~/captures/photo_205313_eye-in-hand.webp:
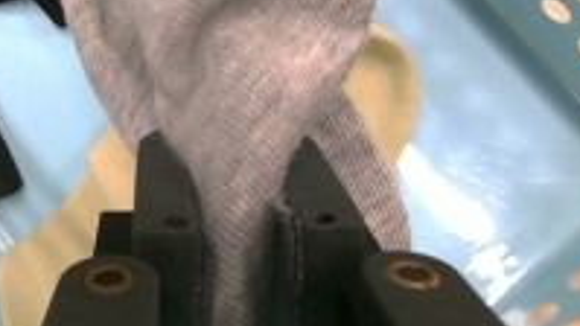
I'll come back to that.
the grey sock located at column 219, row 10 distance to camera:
0.079 m
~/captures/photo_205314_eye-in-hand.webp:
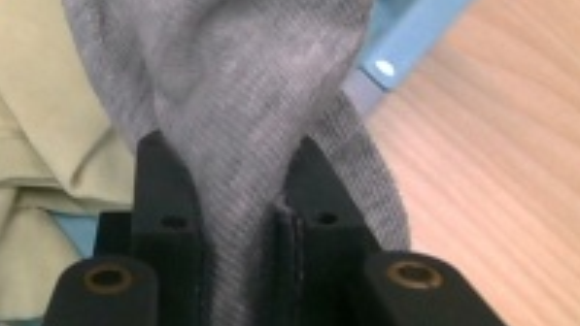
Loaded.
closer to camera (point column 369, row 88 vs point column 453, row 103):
Point column 369, row 88
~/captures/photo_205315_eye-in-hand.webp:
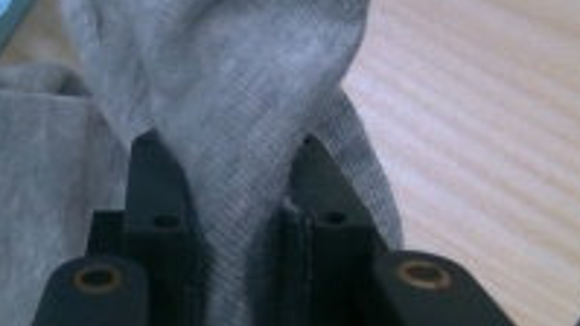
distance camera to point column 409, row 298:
0.070 m
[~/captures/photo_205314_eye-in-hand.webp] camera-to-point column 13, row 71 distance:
0.221 m
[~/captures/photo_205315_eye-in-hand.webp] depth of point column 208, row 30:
0.080 m
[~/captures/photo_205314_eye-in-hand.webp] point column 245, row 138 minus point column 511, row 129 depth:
-0.179 m
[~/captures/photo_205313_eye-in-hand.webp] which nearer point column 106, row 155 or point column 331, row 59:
Point column 331, row 59
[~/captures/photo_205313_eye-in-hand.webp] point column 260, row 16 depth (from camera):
0.081 m
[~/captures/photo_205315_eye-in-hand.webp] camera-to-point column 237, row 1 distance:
0.080 m
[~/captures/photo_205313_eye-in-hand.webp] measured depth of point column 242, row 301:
0.086 m
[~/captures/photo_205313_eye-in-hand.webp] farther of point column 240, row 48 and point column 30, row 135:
Point column 30, row 135
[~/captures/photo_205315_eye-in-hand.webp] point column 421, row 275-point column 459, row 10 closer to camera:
Point column 421, row 275
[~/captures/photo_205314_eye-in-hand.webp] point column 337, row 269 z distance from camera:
0.078 m
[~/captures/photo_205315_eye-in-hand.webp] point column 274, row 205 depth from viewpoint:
0.086 m
